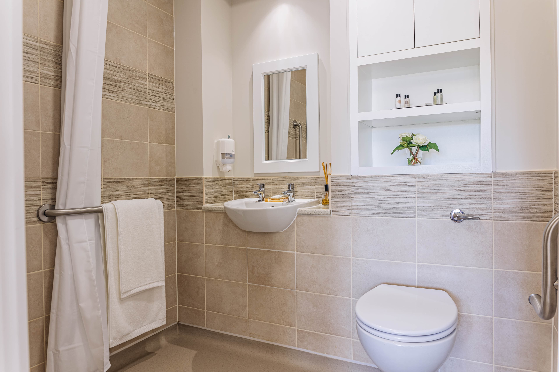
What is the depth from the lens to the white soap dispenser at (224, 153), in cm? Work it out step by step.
Opposite edges: (228, 135), (228, 171)
Actual size across the view ≈ 24.8 cm
Size in the image = 171 - 135 = 36 px
Focal length ≈ 330 px
Distance from the camera = focal length × actual size / size in the image = 330 × 24.8 / 36 = 227.3 cm
